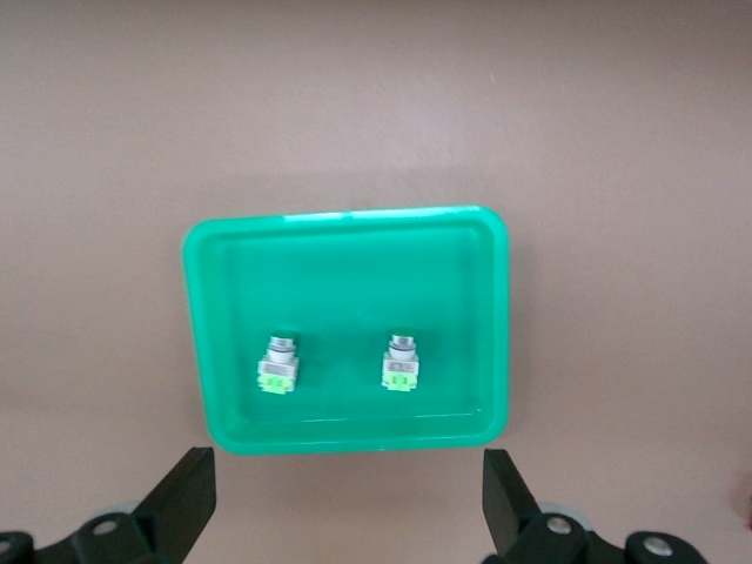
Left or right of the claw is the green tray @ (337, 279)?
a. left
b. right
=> a
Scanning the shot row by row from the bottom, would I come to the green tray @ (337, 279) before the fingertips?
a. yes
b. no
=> b
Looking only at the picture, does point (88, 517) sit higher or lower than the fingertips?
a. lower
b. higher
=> a
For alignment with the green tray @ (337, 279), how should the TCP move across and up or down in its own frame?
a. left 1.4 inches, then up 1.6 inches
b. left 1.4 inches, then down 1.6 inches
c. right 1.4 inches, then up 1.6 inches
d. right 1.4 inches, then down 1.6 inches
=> a
